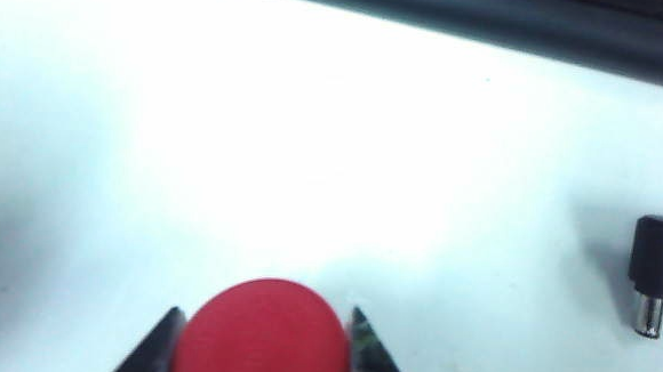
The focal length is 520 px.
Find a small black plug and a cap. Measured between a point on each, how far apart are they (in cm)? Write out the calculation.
Small black plug: at (650, 289), depth ~ 11.8 cm
Cap: at (263, 334), depth ~ 9.3 cm
Offset in the image plane ~ 8.6 cm
Depth offset = 11.8 - 9.3 = 2.5 cm
Total distance = sqrt(offset in the image plane**2 + depth offset**2) = sqrt(8.6**2 + 2.5**2) = 9.0 cm
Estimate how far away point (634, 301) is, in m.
0.129
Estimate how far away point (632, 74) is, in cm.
14.9
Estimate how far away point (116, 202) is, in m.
0.147
